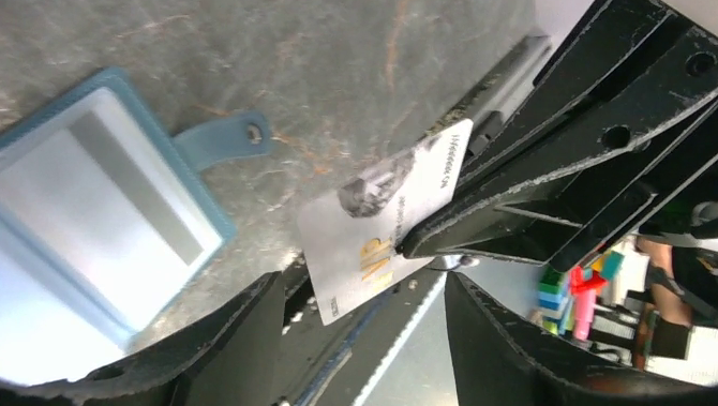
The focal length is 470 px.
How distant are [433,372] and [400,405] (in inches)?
2.57

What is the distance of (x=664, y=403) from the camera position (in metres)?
0.04

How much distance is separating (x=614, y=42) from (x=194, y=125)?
0.19 meters

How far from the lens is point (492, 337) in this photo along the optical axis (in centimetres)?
9.0

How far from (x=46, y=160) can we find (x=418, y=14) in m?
0.30

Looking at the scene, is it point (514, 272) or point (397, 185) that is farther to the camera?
point (514, 272)

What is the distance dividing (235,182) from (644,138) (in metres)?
0.20

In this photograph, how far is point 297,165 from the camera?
300 millimetres

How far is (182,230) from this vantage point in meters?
0.23

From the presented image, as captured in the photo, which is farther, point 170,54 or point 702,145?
point 170,54

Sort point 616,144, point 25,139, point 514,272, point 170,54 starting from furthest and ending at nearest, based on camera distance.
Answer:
1. point 514,272
2. point 170,54
3. point 25,139
4. point 616,144

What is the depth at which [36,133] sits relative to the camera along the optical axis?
0.590 feet

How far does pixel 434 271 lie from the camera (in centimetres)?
45.7

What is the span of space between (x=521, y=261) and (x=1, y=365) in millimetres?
207

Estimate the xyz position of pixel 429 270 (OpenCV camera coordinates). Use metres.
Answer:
(0.068, 0.066, 0.448)

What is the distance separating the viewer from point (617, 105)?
0.15 meters

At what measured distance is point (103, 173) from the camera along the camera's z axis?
19.9 cm

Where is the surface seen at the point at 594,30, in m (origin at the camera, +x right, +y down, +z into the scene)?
(0.083, -0.060, 0.163)

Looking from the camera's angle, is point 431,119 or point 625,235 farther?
point 431,119

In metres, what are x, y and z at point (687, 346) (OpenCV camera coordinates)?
(2.179, 0.951, 2.957)

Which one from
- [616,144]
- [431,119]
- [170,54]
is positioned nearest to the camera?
[616,144]

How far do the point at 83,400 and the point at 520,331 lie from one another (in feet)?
0.25

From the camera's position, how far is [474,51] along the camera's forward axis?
47.4cm
